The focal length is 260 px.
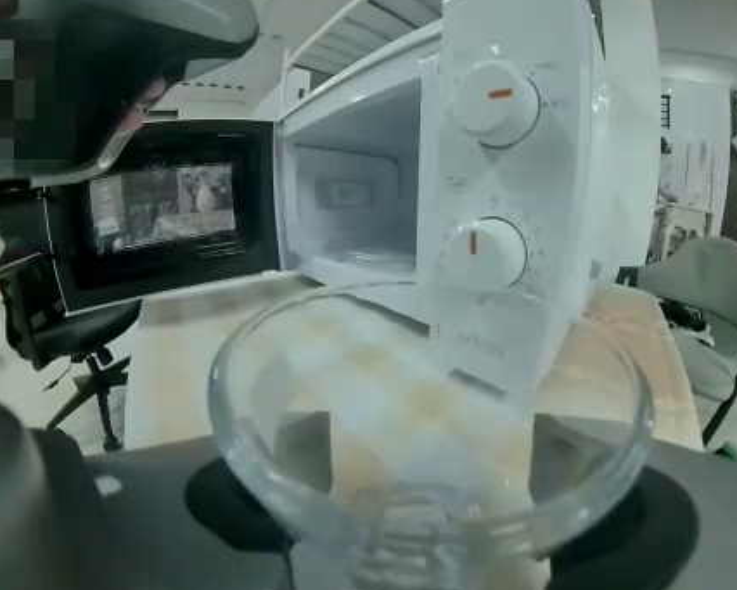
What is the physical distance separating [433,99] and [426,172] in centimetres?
5.5

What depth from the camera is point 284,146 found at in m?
0.369

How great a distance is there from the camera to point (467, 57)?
105 mm

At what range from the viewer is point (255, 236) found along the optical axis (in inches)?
15.93

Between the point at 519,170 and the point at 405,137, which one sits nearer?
the point at 519,170

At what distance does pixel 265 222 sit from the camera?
1.328ft

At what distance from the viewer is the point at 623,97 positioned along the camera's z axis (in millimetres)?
506

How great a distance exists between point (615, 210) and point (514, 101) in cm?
100.1

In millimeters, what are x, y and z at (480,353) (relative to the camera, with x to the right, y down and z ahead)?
(60, 33, 133)

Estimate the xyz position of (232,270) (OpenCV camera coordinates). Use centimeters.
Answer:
(-21.1, -3.6, 40.2)

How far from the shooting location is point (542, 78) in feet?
0.265

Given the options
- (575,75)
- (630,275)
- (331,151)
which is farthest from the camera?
(630,275)

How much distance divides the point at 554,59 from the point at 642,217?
3.308 ft

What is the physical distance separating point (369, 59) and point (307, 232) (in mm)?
286

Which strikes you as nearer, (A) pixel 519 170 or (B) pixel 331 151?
(A) pixel 519 170

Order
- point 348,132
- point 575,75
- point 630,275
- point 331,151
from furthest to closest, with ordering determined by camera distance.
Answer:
1. point 630,275
2. point 331,151
3. point 348,132
4. point 575,75

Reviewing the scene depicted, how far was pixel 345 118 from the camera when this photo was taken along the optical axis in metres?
0.279

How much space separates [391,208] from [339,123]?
0.834 feet

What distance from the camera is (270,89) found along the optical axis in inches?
142.48

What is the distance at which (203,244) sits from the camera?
37.5cm

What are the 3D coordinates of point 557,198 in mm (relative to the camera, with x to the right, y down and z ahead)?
(90, -49, 101)

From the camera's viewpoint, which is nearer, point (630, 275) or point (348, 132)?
point (348, 132)

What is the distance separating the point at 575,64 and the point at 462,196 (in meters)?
0.092
